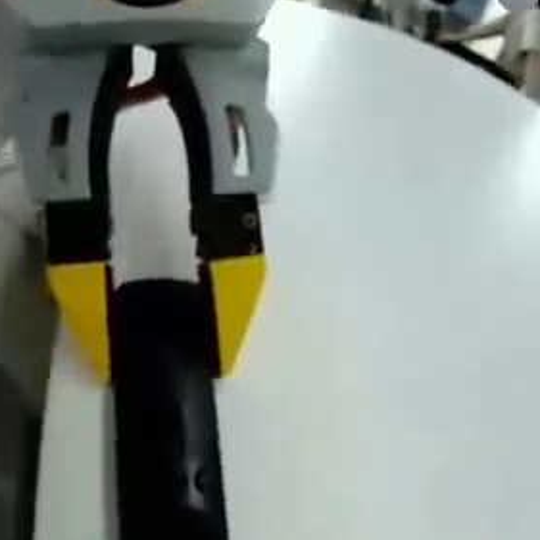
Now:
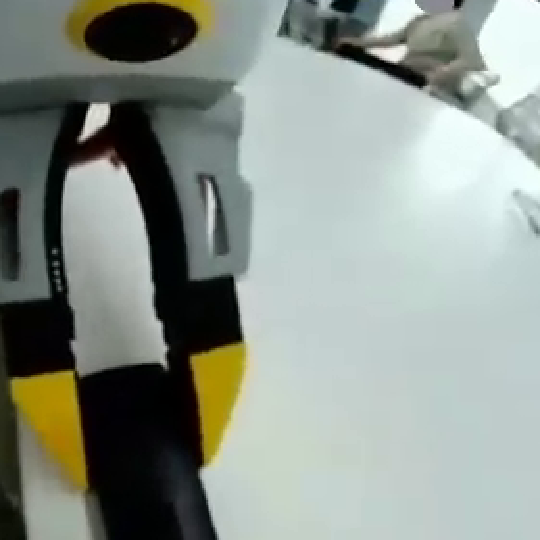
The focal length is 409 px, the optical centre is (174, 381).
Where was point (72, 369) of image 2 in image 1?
[104, 261]
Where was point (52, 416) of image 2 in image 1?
[82, 299]
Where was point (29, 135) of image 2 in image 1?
[80, 71]
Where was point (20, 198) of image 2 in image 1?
[69, 119]
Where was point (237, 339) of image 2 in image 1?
[257, 251]
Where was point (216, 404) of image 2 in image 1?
[234, 312]
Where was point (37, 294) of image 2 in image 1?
[79, 195]
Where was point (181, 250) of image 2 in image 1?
[207, 167]
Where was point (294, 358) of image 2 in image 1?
[332, 307]
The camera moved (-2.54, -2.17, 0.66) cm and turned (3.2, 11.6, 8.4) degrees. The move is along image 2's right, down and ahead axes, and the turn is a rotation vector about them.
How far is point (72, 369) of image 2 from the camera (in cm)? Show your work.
In image 1: (104, 261)
Lens distortion: small
Corrected for the turn = (104, 261) rotated by (-3.2, -11.6, -8.4) degrees = (0, 297)
Disparity in x = 0 - 72 = -72 px
Pixels from centre = 0 - 174 = -174 px
Depth = (focal length · move right - pixels from centre · move ahead) / disparity = (409 · (-2.54) - (-174) · 0.66) / (-72) = (-1038.86 - (-114.84)) / (-72) = -924.02 / (-72) = 12.8 cm
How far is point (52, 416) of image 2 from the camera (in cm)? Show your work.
In image 1: (82, 299)
Lens distortion: small
Corrected for the turn = (82, 299) rotated by (-3.2, -11.6, -8.4) degrees = (-19, 339)
Disparity in y = 339 - 416 = -77 px
Pixels from centre = 339 - 381 = -42 px
Depth = (focal length · move down - pixels from centre · move ahead) / disparity = (409 · (-2.17) - (-42) · 0.66) / (-77) = (-887.53 - (-27.72)) / (-77) = -859.81 / (-77) = 11.2 cm
